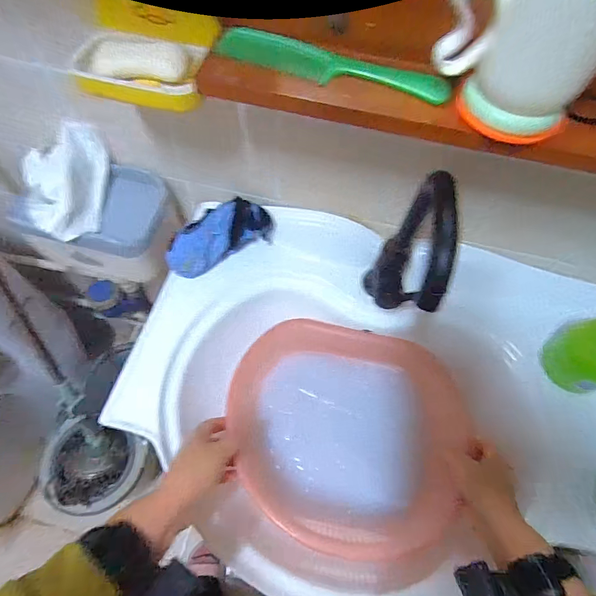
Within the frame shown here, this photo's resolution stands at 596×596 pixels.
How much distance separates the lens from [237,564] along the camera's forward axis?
1.418ft

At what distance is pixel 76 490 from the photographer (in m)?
0.914

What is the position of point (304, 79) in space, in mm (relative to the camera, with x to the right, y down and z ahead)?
(6, -195, 338)

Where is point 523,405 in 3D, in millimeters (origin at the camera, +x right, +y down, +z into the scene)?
(321, 153, 541)

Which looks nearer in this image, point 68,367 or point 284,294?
point 284,294

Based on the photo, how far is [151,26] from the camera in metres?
0.375

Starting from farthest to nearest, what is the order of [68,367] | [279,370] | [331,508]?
[68,367] → [279,370] → [331,508]

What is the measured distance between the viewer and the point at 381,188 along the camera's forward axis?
0.575 meters

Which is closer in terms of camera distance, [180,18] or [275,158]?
[180,18]

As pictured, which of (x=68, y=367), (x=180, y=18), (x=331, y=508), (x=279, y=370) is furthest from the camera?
(x=68, y=367)

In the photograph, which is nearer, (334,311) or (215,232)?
(215,232)

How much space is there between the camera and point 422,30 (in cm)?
31.9

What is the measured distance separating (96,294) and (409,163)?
2.546 ft

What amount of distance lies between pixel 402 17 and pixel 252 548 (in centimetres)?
56.6

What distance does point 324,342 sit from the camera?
61.8 centimetres

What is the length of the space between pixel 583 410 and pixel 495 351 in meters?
0.130

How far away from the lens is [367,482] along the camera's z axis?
1.768 ft

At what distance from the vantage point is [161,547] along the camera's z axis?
1.076ft

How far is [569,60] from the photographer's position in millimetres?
267

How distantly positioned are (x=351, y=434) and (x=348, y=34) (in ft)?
1.629

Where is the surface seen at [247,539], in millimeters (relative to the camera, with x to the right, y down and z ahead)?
(-61, 289, 454)

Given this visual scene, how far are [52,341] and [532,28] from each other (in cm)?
106.0

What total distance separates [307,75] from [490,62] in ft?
0.486
